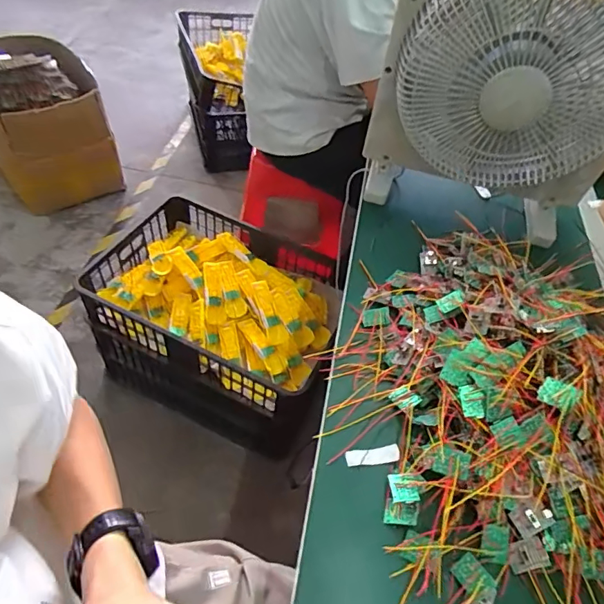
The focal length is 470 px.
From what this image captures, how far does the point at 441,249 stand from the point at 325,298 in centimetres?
51.4

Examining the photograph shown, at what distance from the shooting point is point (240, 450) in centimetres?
124.4

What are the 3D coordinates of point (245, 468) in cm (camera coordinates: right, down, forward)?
(-14.5, 43.1, 120.4)

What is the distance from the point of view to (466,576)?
448 millimetres

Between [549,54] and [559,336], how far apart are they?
36.4 centimetres

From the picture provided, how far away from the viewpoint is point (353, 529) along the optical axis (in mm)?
491

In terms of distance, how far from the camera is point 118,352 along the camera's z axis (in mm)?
1199

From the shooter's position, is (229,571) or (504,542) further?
(229,571)

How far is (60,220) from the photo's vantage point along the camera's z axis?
180.4 centimetres

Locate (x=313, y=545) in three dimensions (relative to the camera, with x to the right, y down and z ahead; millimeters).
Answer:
(12, 255, 488)

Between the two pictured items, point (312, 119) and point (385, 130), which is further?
point (312, 119)

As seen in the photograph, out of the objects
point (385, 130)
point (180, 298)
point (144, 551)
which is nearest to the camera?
point (144, 551)

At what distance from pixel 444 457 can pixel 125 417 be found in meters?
1.012

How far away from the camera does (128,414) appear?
1.278 meters

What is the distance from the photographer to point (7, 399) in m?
0.260

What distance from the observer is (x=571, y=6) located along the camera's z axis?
22.69 inches

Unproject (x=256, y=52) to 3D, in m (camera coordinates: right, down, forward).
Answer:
(-0.112, -0.615, 1.151)

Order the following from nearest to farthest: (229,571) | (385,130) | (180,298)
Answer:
(229,571) < (385,130) < (180,298)

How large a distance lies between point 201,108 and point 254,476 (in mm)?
1437

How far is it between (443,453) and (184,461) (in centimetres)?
87.5

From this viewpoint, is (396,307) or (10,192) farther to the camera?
(10,192)

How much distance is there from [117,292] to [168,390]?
0.285 meters

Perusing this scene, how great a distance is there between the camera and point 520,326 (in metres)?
0.521
